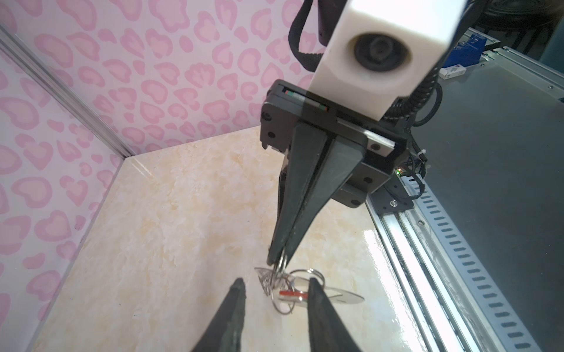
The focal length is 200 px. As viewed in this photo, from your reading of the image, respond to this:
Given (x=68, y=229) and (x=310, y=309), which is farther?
(x=68, y=229)

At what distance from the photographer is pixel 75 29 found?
1.531 feet

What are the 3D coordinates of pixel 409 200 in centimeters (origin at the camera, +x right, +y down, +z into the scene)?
(27.4, 4.7, 39.8)

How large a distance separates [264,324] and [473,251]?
1.223 ft

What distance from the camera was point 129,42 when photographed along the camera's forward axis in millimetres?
501

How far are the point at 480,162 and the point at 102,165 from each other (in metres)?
1.023

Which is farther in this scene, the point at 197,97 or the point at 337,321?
the point at 197,97

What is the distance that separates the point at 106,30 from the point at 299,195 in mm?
651

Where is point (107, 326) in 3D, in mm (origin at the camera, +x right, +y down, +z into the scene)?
(-321, 273, 381)

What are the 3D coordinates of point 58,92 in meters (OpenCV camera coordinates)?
(-0.582, -0.212, 0.533)

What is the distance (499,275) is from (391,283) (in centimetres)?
15.9

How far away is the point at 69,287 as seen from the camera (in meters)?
0.446

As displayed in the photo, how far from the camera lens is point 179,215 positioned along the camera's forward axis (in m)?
0.502

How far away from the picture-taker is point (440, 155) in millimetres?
451

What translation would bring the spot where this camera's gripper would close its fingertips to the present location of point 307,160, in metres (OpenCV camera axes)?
(0.021, -0.060, 0.024)

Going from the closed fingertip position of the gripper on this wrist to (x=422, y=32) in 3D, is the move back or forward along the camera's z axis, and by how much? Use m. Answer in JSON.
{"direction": "back", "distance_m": 0.030}

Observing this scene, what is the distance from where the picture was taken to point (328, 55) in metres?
0.089

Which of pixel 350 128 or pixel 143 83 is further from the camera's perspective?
pixel 143 83

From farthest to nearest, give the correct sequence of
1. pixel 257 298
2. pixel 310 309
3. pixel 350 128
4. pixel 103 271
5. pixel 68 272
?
pixel 68 272 > pixel 103 271 > pixel 257 298 > pixel 350 128 > pixel 310 309

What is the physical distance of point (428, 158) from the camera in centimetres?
45.2

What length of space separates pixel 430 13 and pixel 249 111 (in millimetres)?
659

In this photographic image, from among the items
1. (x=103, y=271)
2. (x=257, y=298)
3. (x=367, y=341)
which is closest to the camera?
(x=367, y=341)

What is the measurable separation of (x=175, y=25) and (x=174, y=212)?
438mm

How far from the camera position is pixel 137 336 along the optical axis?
0.361 metres

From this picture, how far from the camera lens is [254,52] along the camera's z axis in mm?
557

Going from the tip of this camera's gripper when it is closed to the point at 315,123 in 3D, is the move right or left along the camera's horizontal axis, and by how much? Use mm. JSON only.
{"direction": "right", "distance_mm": 27}

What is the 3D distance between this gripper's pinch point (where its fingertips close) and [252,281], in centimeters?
31.6
